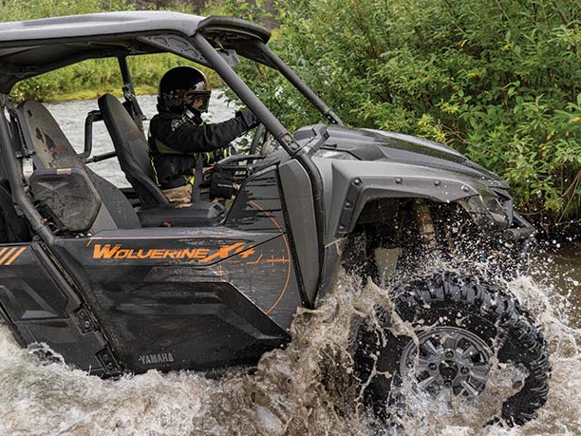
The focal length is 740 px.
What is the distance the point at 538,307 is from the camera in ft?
15.5

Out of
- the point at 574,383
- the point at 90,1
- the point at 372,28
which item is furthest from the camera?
the point at 90,1

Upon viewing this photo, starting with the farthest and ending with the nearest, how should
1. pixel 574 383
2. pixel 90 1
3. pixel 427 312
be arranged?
pixel 90 1, pixel 574 383, pixel 427 312

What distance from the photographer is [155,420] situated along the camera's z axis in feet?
12.2

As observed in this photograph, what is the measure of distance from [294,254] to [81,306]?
1119 mm

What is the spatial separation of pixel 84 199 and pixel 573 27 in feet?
11.9

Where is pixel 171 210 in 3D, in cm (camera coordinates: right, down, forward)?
(-68, -4, 417)

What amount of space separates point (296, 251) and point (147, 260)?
2.30 ft

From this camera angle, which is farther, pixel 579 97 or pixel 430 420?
pixel 579 97

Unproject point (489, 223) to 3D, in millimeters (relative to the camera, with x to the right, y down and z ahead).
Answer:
(941, 26, 3610)

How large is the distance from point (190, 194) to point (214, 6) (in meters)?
6.34

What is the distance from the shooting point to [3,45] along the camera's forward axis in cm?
334

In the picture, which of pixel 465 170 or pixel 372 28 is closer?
pixel 465 170

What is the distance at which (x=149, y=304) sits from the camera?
352cm

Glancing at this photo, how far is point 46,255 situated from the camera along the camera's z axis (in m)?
3.51

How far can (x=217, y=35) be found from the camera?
3.62 metres

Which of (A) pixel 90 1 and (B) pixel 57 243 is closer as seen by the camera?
(B) pixel 57 243

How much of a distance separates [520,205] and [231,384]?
343 cm

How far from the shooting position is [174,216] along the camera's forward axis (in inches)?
160

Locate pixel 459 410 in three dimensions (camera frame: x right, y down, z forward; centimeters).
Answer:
(76, 88, 346)

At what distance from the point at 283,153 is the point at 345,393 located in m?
1.22

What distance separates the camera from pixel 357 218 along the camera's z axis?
3412 mm

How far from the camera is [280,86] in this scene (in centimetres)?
683
